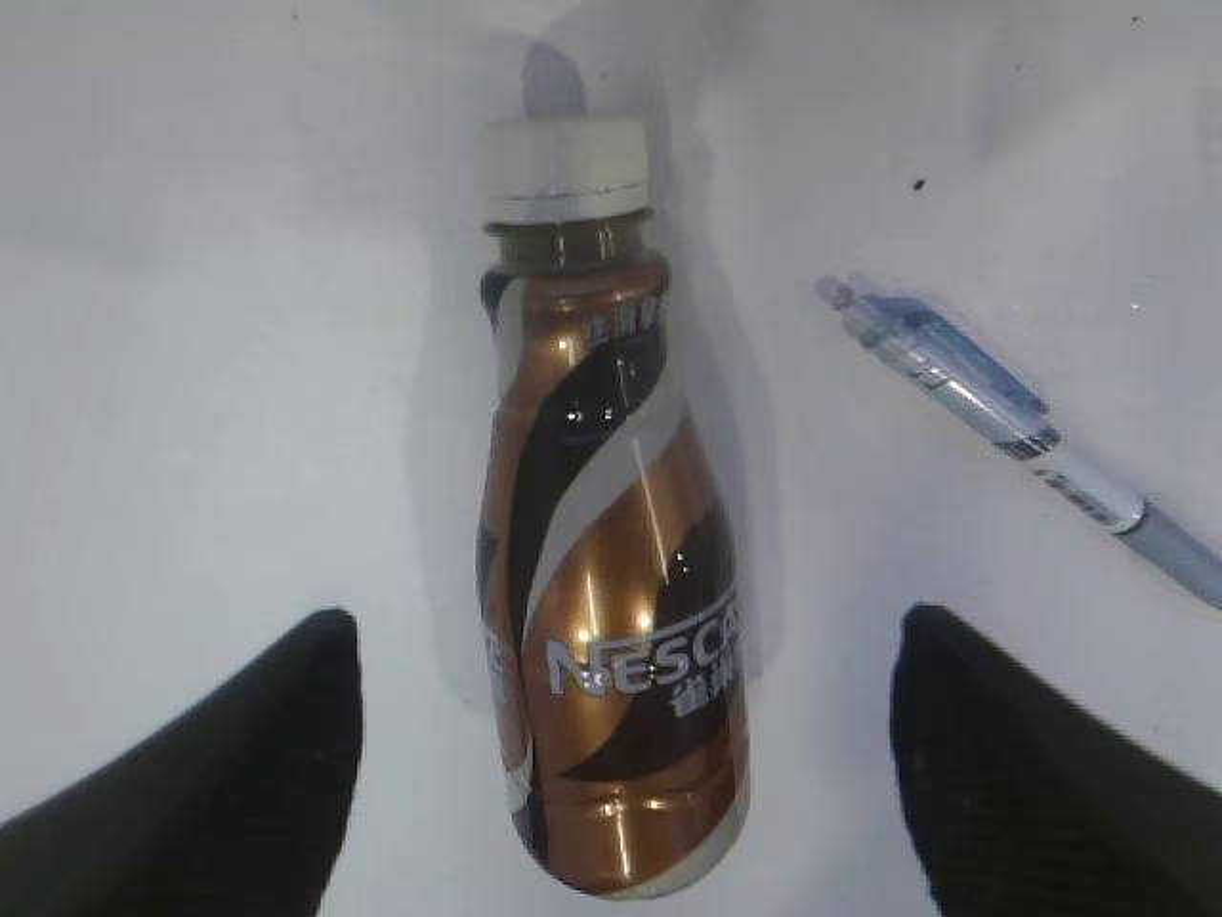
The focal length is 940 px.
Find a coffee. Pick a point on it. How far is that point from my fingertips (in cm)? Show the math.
Where the fingertips would meet: at (630, 674), depth ≈ 12.0 cm
Coffee: at (606, 610), depth ≈ 18.1 cm
Ahead = object depth - fingertip depth = 18.1 - 12.0 = 6.1 cm
Right of the fingertips ≈ -0.3 cm
Down from the fingertips ≈ 0.4 cm
Distance = √(ahead² + right² + down²) = √(6.1² + (-0.3)² + 0.4²) = 6.1 cm
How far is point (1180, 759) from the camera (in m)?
0.276
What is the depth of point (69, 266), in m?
0.206
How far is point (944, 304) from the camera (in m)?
0.220
